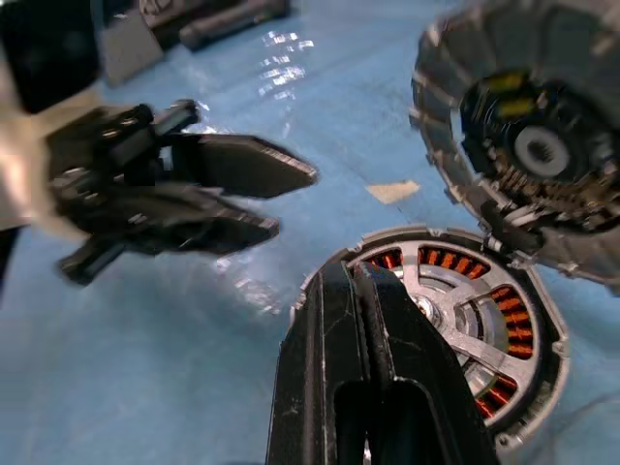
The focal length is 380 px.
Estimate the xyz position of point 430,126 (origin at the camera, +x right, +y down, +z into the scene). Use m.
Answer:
(0.042, -0.037, 0.130)

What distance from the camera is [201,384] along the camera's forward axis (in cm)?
18.0

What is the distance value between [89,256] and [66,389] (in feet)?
0.329

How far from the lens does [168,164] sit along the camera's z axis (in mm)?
177

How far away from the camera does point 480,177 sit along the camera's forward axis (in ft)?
0.440

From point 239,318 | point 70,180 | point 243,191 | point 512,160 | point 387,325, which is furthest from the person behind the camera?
point 239,318

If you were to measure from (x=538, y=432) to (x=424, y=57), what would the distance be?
0.416ft

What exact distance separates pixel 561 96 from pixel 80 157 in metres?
0.152

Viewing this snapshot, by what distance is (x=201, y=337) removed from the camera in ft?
0.658

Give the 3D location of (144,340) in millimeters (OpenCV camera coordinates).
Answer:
(-89, 58, 211)

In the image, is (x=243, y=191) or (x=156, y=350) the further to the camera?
(x=156, y=350)

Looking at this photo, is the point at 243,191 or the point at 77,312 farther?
the point at 77,312

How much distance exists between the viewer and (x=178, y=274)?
24.4 centimetres

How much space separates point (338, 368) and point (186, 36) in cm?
74.6

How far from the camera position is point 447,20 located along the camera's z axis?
0.322 feet

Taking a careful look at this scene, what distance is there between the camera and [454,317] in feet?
0.435

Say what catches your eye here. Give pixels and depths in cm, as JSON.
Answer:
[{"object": "spoked rotor", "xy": [463, 308], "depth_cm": 13.4}]

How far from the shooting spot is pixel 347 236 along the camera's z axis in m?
0.223
